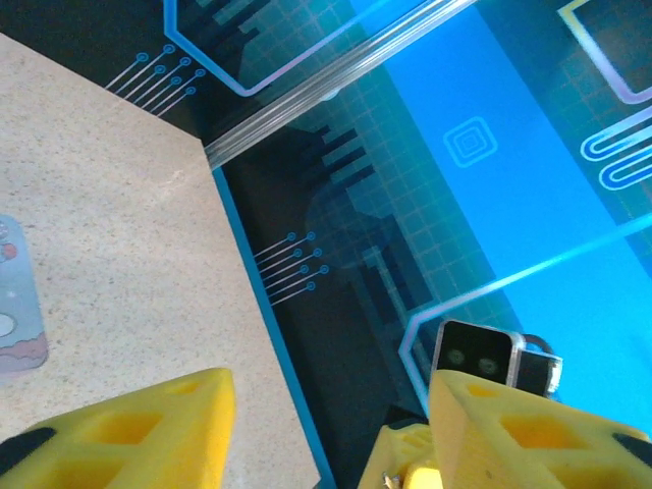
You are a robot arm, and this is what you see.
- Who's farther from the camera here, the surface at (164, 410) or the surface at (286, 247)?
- Probably the surface at (286, 247).
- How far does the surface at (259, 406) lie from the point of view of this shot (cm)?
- I'd estimate 61.5 cm.
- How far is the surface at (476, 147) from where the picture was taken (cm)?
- The surface at (476, 147) sits about 70.1 cm away.
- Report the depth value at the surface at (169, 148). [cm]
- Depth: 73.1 cm.
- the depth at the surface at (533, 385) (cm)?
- Estimated at 21.0 cm.
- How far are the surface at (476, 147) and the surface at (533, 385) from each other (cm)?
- About 57.2 cm, straight-line.
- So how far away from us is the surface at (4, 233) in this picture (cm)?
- Looks like 30.9 cm.
